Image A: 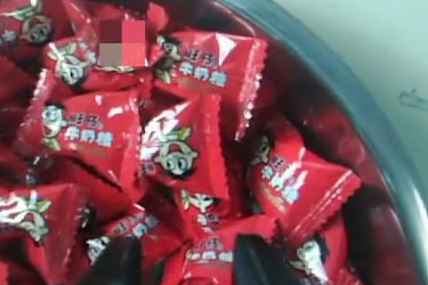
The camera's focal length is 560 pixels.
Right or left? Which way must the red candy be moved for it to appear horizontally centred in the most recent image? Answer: Left.
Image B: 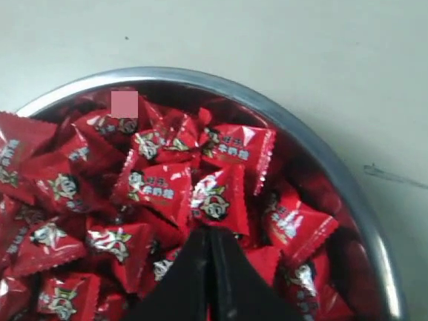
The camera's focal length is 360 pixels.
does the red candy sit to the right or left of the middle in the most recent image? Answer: Right.
